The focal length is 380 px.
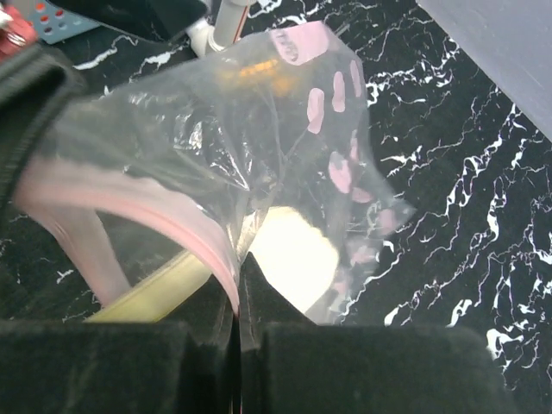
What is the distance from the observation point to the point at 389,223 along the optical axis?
431mm

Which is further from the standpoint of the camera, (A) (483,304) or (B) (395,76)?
(B) (395,76)

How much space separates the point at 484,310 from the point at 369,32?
368mm

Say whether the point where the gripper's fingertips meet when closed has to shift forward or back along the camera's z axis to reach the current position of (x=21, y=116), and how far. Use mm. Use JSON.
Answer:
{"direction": "back", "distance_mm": 68}

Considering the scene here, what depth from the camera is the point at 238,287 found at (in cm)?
10.4

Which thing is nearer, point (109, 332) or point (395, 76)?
point (109, 332)

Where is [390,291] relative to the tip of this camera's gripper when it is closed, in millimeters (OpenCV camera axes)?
(136, 70, 261)

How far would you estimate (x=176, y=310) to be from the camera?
8.4 centimetres

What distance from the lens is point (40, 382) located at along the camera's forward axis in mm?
29

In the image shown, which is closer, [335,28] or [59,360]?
[59,360]

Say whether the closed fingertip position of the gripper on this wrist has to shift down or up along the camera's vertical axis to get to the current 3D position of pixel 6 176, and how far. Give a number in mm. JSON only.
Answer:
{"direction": "up", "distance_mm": 28}

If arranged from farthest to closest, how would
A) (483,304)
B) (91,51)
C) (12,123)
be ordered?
(483,304) > (91,51) > (12,123)

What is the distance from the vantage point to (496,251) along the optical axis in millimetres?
468

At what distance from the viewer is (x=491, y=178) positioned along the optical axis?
49.7cm

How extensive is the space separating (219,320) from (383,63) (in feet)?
1.595

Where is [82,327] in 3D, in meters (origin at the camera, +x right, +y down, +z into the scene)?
(-0.017, 0.011, 0.031)

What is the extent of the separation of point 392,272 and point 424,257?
47 mm

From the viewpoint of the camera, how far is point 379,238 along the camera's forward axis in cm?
42.3

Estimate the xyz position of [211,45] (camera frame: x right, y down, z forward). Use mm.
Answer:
(-64, -160, 365)

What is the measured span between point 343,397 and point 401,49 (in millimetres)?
553

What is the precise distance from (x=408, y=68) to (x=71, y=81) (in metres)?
0.498

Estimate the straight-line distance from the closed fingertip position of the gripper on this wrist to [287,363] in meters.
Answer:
0.117

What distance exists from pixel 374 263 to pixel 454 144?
0.656 feet

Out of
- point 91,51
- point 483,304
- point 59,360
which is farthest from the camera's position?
point 483,304

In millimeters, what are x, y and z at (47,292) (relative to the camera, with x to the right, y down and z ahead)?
(-198, 74, 304)

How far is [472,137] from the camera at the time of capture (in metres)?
0.505

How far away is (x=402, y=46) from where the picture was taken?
0.512m
